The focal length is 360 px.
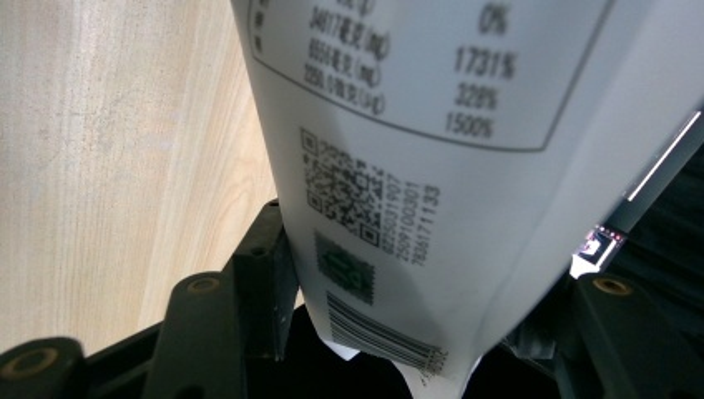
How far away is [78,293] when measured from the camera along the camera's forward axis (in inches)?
7.80

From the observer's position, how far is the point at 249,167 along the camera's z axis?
0.852 ft

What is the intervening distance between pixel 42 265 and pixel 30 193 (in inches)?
1.62

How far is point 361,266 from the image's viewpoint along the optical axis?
0.072 meters

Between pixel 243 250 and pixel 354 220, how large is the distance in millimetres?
28

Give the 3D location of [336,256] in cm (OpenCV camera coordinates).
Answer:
(-0.3, 1.2, 7.4)

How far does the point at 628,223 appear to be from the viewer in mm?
1333

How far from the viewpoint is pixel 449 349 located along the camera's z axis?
8.0 cm

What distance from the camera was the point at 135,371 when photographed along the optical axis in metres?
0.065

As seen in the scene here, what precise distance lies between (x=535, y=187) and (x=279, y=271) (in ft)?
0.177

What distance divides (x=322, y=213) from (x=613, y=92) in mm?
47

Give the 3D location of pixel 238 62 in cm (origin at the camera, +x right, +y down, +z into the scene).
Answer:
(-6.5, -7.8, 20.7)

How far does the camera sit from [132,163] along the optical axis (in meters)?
0.185

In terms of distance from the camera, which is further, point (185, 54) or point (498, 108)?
point (185, 54)

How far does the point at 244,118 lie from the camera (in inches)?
9.16

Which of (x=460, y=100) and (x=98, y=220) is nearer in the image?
(x=460, y=100)

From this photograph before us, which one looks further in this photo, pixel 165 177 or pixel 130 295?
pixel 130 295
